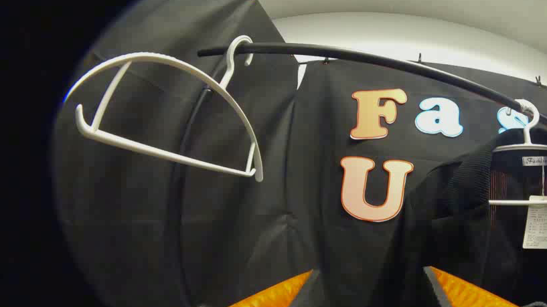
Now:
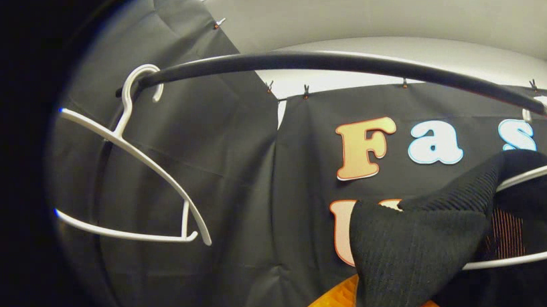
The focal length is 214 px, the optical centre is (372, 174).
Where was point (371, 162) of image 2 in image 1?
[382, 126]
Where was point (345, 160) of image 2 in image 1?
[358, 121]
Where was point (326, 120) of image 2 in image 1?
[343, 85]
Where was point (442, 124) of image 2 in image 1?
[448, 101]
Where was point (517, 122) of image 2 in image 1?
[514, 111]
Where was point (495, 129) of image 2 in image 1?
[494, 113]
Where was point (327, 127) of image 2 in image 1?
[343, 91]
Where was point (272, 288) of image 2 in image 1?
[278, 234]
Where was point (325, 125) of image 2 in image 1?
[342, 89]
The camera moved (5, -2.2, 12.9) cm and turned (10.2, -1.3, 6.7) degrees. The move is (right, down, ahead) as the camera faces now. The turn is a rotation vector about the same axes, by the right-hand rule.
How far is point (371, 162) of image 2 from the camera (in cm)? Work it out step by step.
Same point in image 1: (382, 126)
Lens distortion: too large to triangulate
Depth by eye ≈ 87.9 cm
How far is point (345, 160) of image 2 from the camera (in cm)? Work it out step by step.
Same point in image 1: (358, 121)
Lens distortion: too large to triangulate
Depth by eye ≈ 91.2 cm
